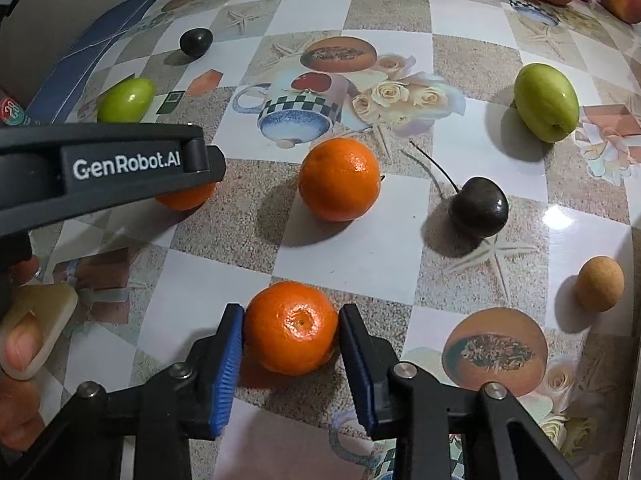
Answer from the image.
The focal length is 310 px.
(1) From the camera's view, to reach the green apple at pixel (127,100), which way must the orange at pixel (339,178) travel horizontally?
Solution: Left.
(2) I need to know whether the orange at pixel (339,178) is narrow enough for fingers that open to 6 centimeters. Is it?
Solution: Yes.
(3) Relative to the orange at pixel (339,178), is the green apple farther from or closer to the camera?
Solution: Farther.
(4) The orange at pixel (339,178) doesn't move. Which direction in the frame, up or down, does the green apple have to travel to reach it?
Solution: Down.
